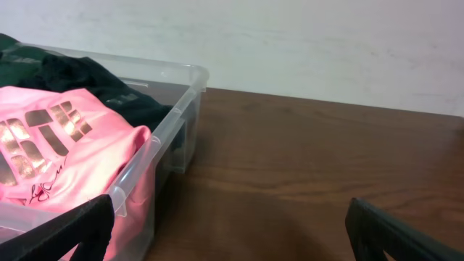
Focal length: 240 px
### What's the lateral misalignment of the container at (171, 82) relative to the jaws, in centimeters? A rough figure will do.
left 9cm

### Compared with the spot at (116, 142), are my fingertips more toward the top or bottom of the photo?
bottom

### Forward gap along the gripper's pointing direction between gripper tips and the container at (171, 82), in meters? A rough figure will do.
0.28m

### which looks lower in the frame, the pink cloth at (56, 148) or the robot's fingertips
the robot's fingertips

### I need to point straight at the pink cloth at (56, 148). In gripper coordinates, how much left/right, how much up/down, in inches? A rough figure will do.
left 6in, down 1in

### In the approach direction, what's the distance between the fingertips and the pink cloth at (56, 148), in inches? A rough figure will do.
4in

